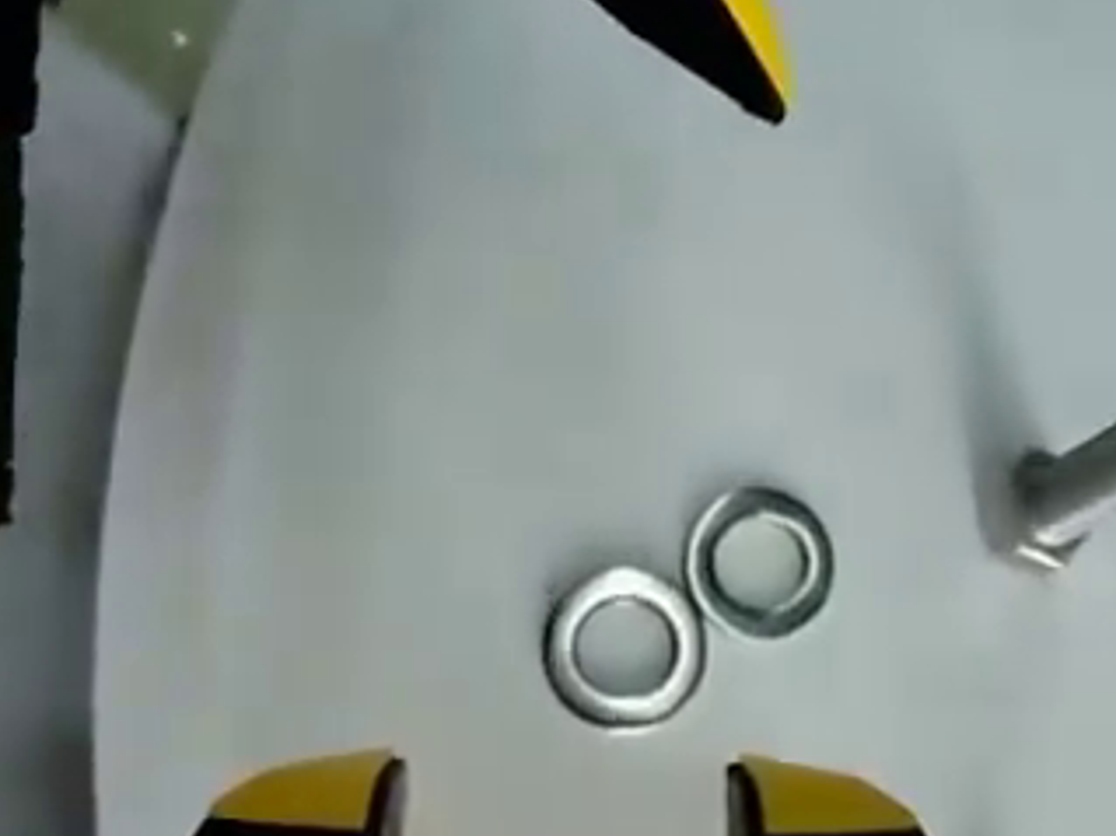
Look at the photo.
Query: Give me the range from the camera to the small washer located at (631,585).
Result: 16.0 cm
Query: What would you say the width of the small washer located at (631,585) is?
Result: 3.4 cm
